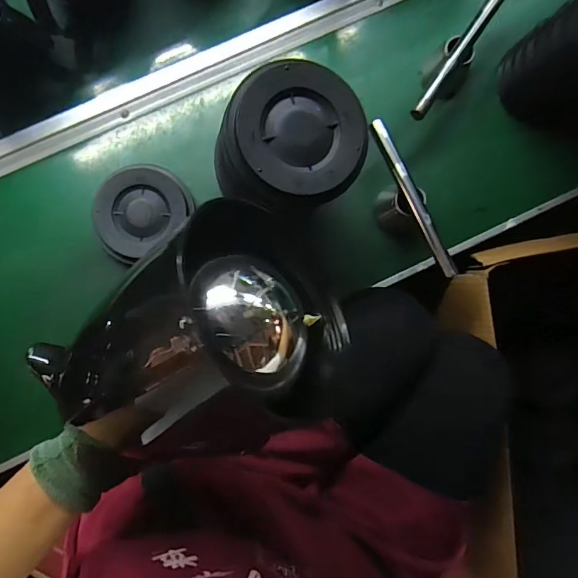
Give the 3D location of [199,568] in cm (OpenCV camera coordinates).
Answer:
(-6.3, 19.5, 29.9)

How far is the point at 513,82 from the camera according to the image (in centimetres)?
52.4

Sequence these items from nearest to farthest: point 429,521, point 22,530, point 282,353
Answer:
point 282,353, point 22,530, point 429,521

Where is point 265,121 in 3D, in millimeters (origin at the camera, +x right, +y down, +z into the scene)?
(-19, -139, 349)

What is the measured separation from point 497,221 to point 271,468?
43.7 cm

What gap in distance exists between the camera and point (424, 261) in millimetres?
553

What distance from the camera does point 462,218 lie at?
584 mm

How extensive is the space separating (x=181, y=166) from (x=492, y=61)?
1.442ft

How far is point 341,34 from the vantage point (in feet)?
1.812

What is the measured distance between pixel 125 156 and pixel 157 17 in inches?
7.83

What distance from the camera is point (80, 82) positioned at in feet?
1.830

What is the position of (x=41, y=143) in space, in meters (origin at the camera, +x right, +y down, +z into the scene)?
(-0.314, -0.185, 0.534)

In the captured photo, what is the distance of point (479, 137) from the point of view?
55.4 centimetres

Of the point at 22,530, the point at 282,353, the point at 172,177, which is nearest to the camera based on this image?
the point at 282,353

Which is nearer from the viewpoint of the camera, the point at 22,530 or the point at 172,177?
the point at 22,530

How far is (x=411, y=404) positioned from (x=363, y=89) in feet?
1.318

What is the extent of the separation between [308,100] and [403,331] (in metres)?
0.295

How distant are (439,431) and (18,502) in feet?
1.328

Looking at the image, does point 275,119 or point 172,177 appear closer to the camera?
point 275,119

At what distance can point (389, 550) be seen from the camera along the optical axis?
1.525 ft

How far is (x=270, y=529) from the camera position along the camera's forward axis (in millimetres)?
414

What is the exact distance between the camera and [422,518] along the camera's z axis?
18.21 inches
